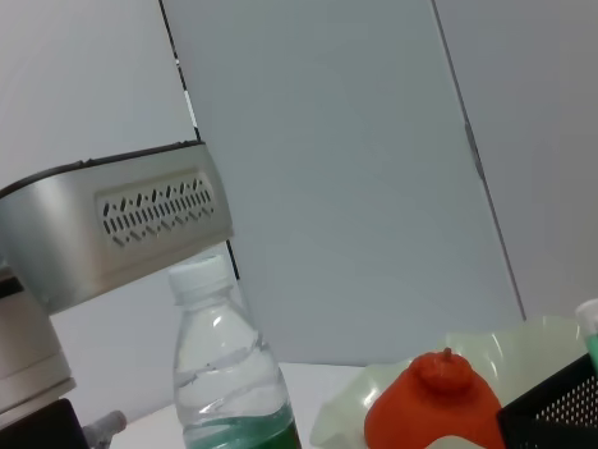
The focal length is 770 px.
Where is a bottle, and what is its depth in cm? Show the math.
Position in the image: (233, 404)
Endpoints: (173, 371), (268, 349)
Span in pixels = sqrt((268 - 173)**2 + (371 - 349)**2) = 98 px
True span ~ 5.2 cm
Distance from the camera = focal length * true span / span in pixels = 770 * 5.2 / 98 = 40.9 cm
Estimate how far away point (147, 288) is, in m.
0.89
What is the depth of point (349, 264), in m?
0.80
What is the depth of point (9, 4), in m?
0.85
